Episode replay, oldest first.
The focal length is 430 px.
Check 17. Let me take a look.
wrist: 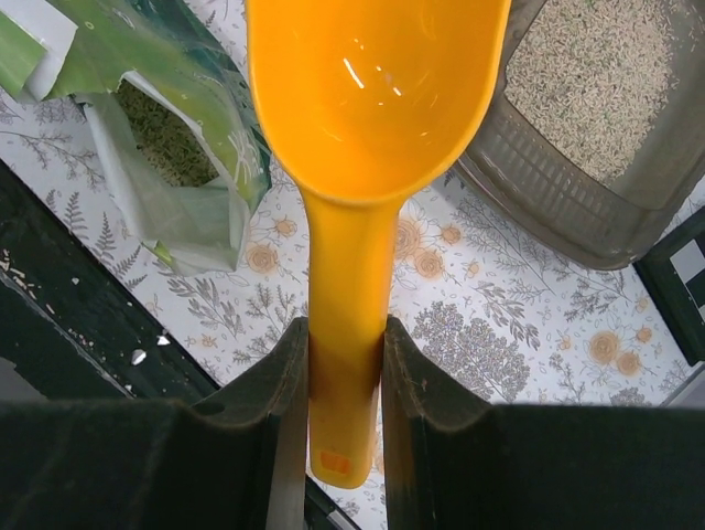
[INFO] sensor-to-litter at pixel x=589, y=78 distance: 44.0 cm
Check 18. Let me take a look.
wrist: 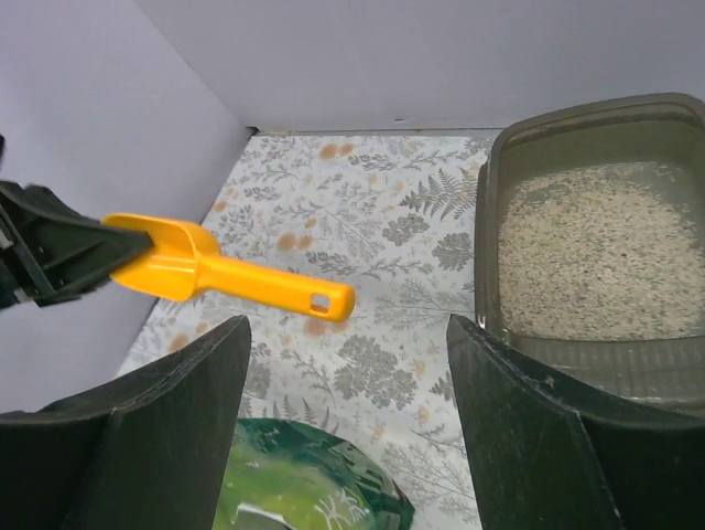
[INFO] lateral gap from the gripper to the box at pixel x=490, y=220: right by 15.7 cm
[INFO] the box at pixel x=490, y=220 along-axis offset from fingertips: 28.0 cm
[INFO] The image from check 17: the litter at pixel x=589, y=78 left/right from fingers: right by 24.3 cm
